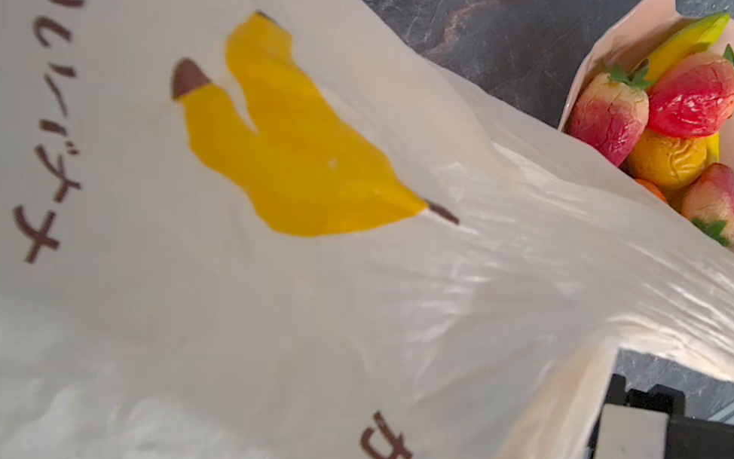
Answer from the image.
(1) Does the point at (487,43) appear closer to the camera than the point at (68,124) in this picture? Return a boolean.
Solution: False
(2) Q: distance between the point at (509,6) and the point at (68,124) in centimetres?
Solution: 31.1 cm.
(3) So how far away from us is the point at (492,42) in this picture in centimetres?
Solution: 34.7 cm.
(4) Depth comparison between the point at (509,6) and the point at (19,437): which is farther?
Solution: The point at (509,6).
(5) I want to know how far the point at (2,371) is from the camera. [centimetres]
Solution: 11.6 cm.
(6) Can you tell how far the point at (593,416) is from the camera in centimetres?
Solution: 7.2 cm.
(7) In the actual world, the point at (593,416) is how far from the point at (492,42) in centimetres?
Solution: 31.8 cm.
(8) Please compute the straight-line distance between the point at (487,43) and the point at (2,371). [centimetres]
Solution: 31.2 cm.
